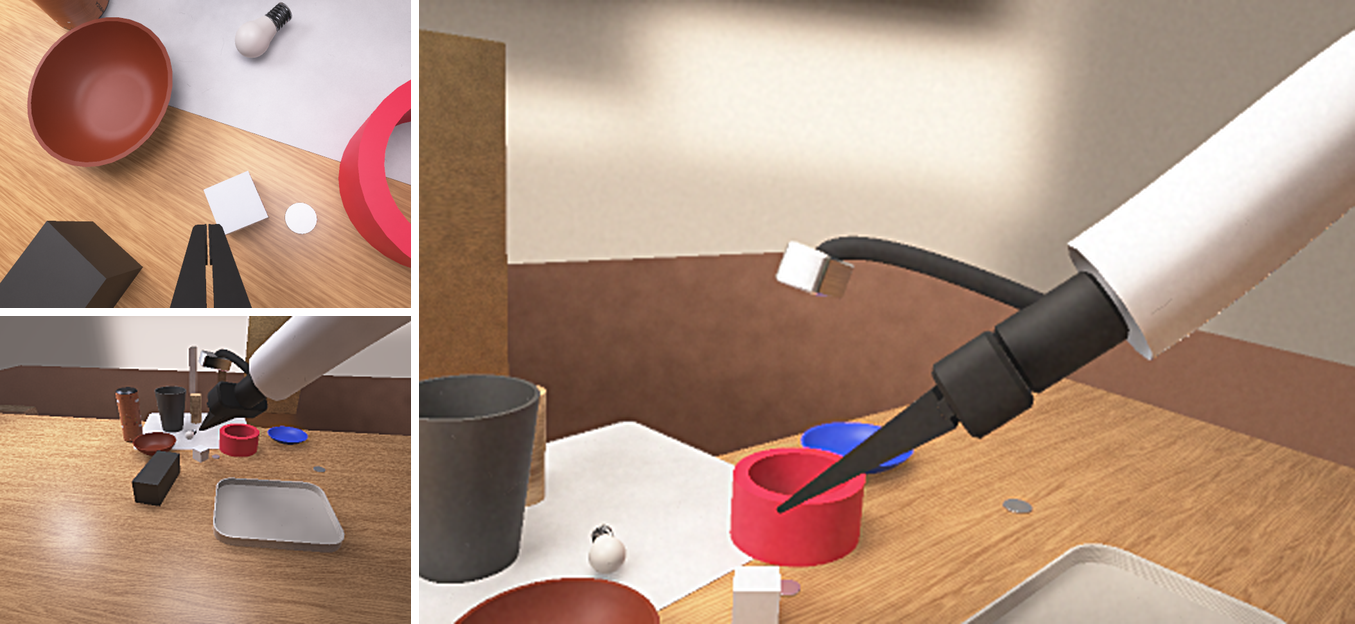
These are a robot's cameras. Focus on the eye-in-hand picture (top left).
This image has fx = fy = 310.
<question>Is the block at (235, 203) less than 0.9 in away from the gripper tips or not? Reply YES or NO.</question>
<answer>NO</answer>
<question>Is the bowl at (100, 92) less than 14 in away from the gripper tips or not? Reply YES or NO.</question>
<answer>YES</answer>
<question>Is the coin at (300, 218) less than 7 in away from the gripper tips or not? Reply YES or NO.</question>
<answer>YES</answer>
